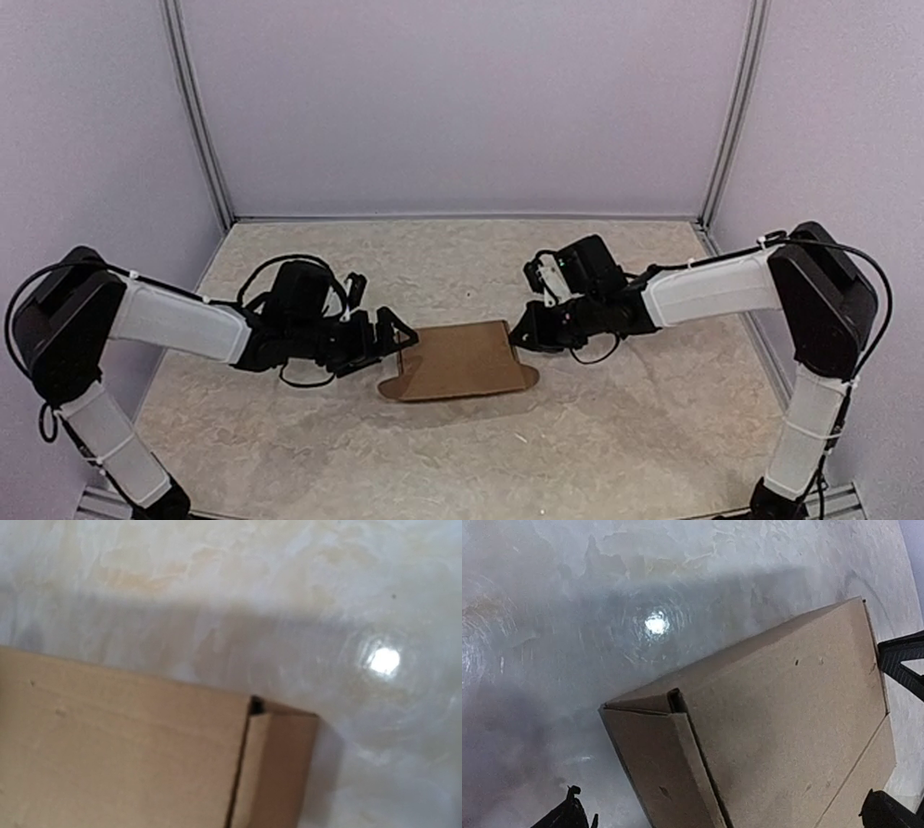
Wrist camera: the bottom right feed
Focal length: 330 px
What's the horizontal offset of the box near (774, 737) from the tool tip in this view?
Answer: 0.020 m to the right.
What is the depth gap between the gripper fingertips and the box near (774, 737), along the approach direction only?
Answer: Looks like 0.036 m.
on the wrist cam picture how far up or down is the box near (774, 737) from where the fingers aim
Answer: Approximately 0.002 m up.
